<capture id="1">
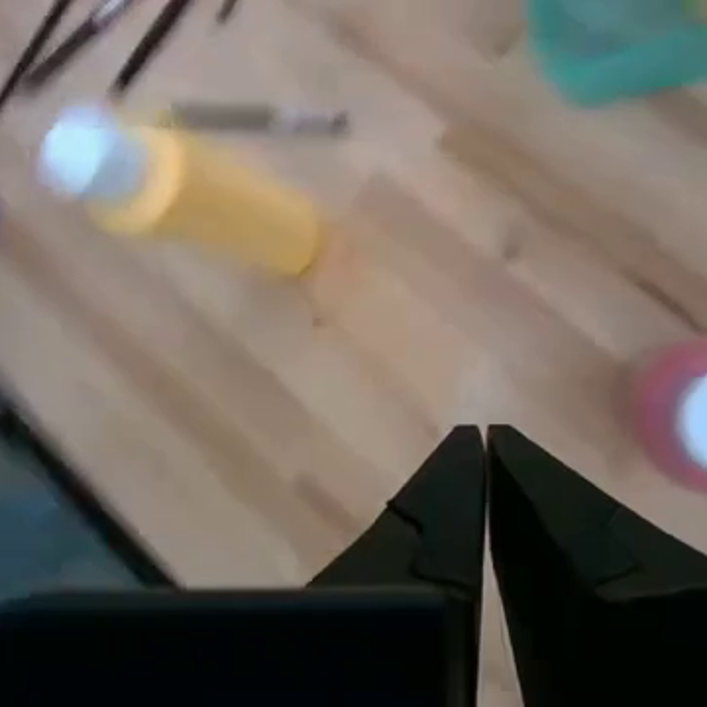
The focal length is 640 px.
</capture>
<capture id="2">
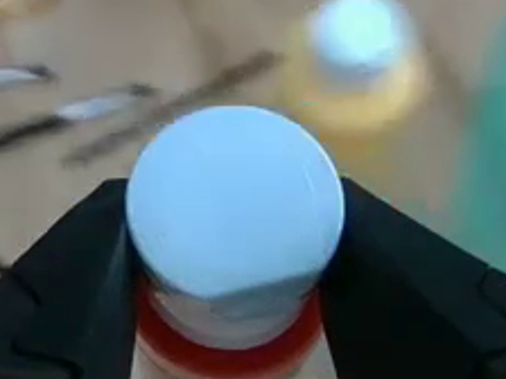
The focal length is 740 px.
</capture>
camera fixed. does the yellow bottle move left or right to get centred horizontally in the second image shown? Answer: left
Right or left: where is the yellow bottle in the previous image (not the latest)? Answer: left
